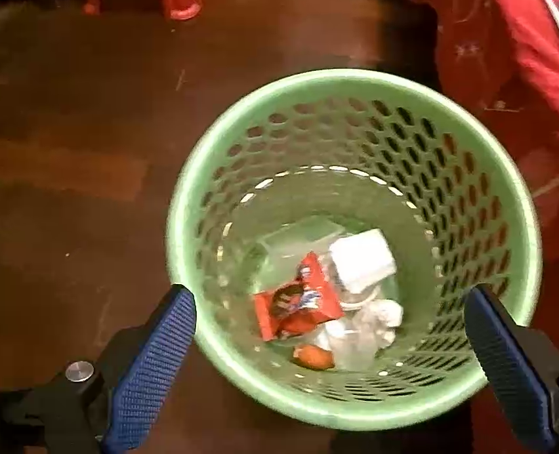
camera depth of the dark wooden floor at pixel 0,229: 68.7 cm
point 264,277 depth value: 48.8 cm
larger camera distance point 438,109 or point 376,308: point 376,308
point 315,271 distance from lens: 42.3 cm
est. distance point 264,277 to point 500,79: 35.8 cm
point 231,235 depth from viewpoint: 42.2 cm
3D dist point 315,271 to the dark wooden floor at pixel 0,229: 66.6 cm
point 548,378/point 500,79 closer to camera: point 548,378
